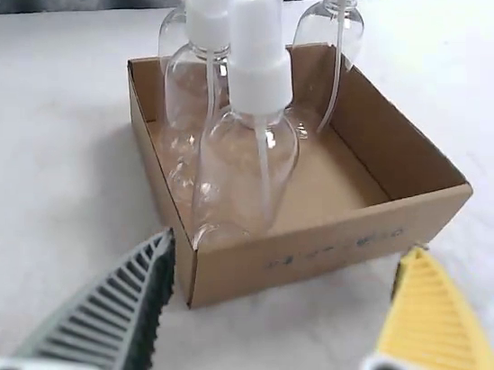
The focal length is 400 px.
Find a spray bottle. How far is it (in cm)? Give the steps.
Location: (333, 22)
Opposite edges: (296, 28), (360, 46)
Size in the image = √((360 - 296)² + (46 - 28)²) = 66 px
True size ≈ 4.3 cm
Distance = focal length · true size / size in the image = 400 · 4.3 / 66 = 26.1 cm
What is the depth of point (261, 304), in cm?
20.4
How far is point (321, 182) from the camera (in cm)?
27.4
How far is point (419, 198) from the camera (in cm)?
20.3
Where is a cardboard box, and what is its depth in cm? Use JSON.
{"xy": [377, 190], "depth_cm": 27.3}
